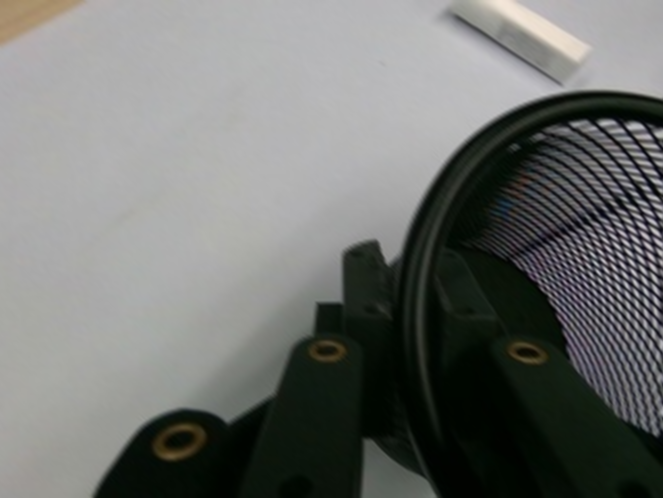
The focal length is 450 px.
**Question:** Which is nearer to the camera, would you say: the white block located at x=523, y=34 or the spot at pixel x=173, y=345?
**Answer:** the spot at pixel x=173, y=345

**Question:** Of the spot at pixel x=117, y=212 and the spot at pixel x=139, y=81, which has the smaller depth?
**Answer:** the spot at pixel x=117, y=212

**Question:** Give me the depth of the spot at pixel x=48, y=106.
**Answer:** about 268 millimetres

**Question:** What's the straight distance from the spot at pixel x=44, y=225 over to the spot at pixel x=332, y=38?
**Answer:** about 200 millimetres

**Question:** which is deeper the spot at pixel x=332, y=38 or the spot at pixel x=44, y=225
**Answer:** the spot at pixel x=332, y=38

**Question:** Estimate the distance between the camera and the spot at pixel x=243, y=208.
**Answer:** about 238 millimetres

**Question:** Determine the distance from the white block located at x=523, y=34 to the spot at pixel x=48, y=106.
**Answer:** about 286 millimetres

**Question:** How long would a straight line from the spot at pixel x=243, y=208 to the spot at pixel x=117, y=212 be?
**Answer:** about 64 millimetres

